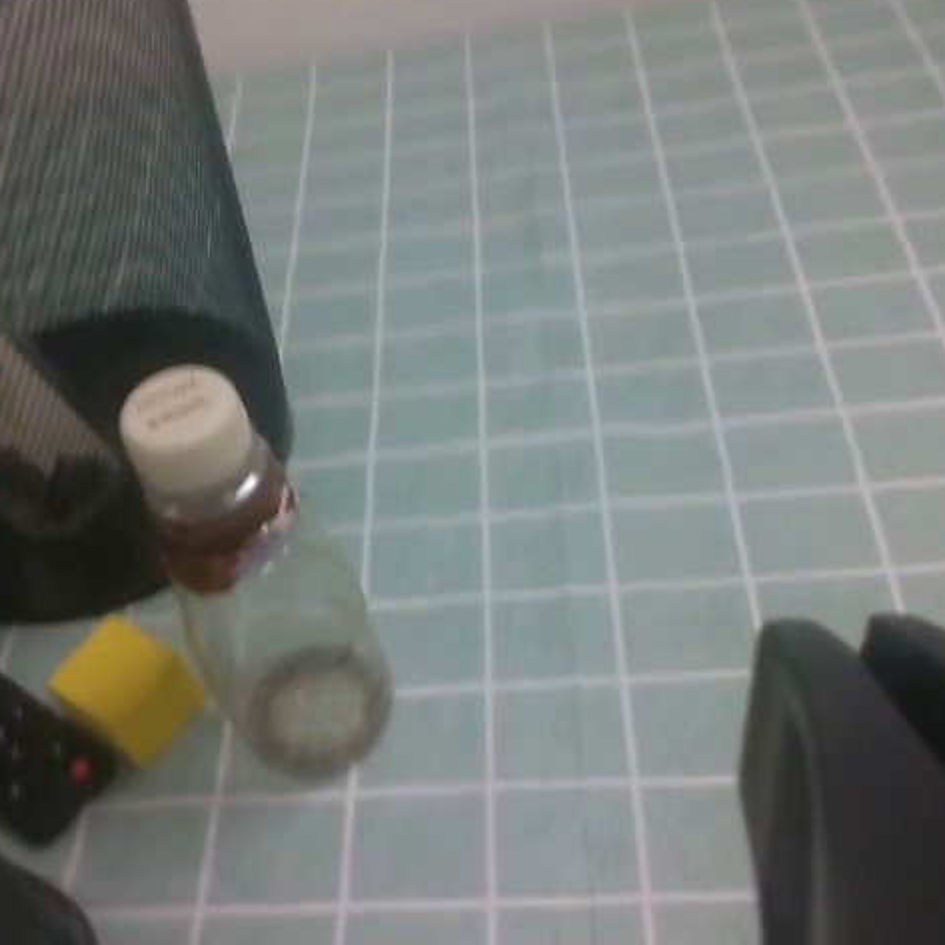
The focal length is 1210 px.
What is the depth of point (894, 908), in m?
0.063
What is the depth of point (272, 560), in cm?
34.3
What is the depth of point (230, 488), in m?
0.325
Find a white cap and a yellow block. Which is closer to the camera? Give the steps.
White cap: at (184, 420), depth ≈ 31.7 cm
Yellow block: at (126, 686), depth ≈ 42.0 cm
Comparison: 31.7 < 42.0
Answer: white cap
